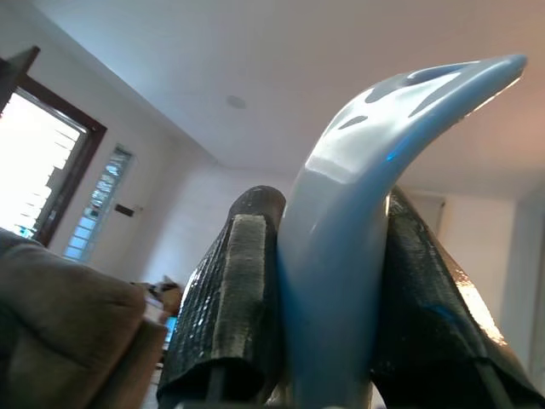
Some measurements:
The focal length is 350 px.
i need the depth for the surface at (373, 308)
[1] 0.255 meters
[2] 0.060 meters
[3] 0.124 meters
[2]
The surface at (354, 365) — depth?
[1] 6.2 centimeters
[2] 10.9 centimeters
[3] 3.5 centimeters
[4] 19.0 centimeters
[1]
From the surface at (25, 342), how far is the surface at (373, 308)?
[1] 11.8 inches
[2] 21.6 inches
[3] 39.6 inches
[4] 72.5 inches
[3]
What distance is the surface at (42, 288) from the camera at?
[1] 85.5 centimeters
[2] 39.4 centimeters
[1]
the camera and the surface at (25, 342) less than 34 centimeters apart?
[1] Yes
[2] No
[2]
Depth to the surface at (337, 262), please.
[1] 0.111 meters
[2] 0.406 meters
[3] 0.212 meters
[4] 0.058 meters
[4]
